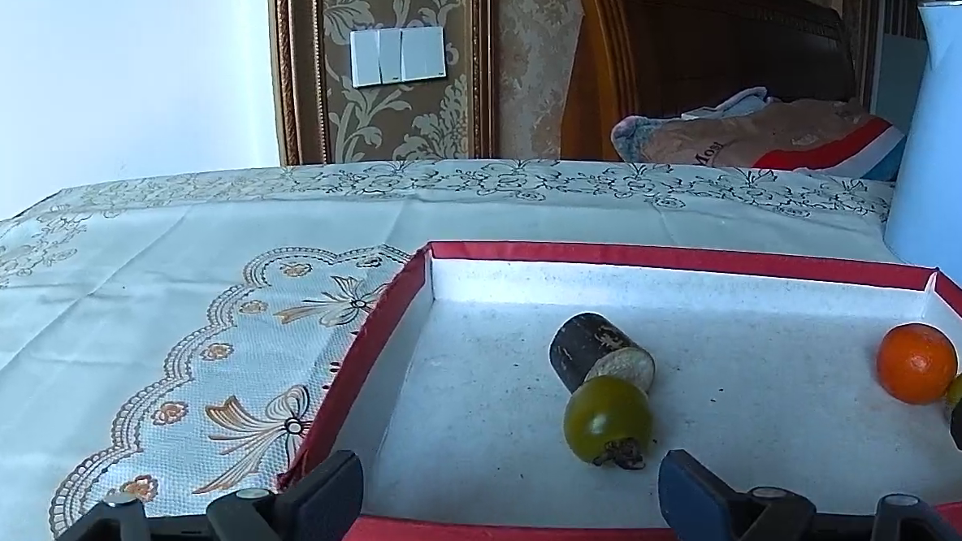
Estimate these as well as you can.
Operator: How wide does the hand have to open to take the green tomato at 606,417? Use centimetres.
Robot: 3.2 centimetres.
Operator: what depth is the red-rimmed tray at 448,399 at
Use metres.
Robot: 0.262 metres.
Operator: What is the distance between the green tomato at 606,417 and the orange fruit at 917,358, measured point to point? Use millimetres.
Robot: 160 millimetres.
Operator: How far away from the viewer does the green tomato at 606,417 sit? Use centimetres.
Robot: 21.0 centimetres.
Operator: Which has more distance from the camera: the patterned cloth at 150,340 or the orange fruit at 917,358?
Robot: The patterned cloth.
